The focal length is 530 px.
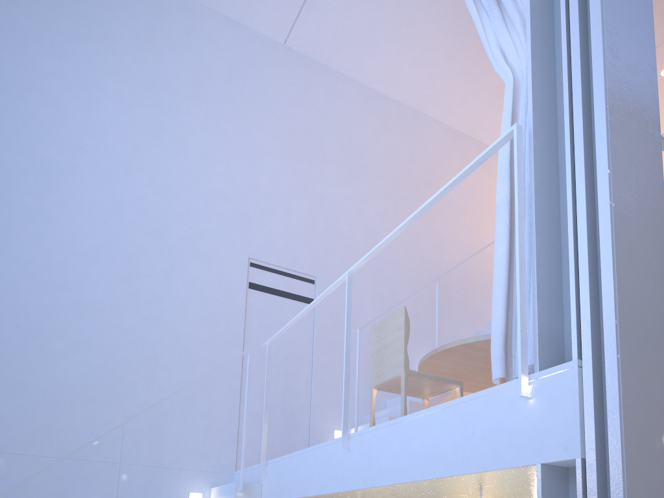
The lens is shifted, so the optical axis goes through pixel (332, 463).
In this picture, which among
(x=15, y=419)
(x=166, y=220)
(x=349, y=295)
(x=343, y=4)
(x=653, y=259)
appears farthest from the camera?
(x=343, y=4)

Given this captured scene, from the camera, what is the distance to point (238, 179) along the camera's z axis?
2.66 metres

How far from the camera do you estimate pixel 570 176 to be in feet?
3.04

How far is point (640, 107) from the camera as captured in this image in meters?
0.92

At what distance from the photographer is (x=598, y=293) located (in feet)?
2.88

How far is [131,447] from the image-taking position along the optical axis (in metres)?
2.28

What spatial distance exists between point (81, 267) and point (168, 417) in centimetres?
72

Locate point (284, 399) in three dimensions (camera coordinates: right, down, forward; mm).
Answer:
(-233, -316, 2647)

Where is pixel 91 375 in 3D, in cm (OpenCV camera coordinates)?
(-101, -37, 223)

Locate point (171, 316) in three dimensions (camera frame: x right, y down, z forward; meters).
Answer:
(-0.73, -0.67, 2.42)

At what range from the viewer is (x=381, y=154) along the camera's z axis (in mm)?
3112

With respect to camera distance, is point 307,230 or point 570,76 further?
point 307,230

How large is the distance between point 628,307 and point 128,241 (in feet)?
7.17

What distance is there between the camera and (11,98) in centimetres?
221

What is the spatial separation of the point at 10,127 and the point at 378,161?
1.87 m

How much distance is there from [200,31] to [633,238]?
9.10ft

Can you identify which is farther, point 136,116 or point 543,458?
point 136,116

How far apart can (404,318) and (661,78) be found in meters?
2.76

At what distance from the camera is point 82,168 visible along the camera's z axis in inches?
91.2

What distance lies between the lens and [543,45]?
106 cm

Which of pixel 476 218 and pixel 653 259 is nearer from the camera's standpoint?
pixel 653 259

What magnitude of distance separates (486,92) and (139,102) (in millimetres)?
1985

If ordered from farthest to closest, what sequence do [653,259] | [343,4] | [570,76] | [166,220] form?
[343,4]
[166,220]
[570,76]
[653,259]
